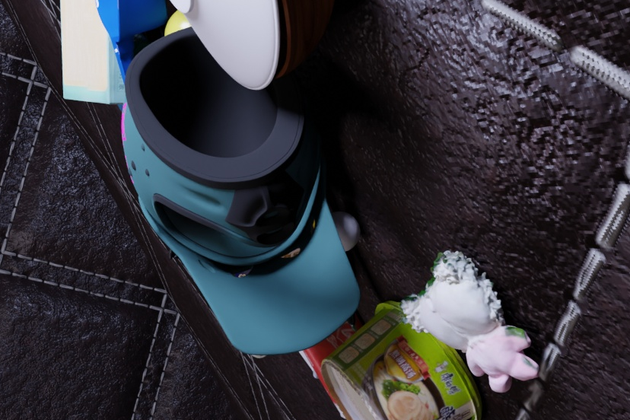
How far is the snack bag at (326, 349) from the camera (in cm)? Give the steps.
Edge pixels: (301, 350), (346, 418)
Physical span ≈ 9.6 cm
Span in pixels = √((346 - 301)² + (418 - 350)²) = 82 px
Focal length ≈ 700 px
Distance = focal length × physical span / span in pixels = 700 × 9.6 / 82 = 82.0 cm
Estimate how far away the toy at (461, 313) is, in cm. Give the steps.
Edge pixels: (427, 283), (539, 371)
Physical span ≈ 10.9 cm
Span in pixels = √((539 - 427)² + (371 - 283)²) = 142 px
Distance = focal length × physical span / span in pixels = 700 × 10.9 / 142 = 53.7 cm
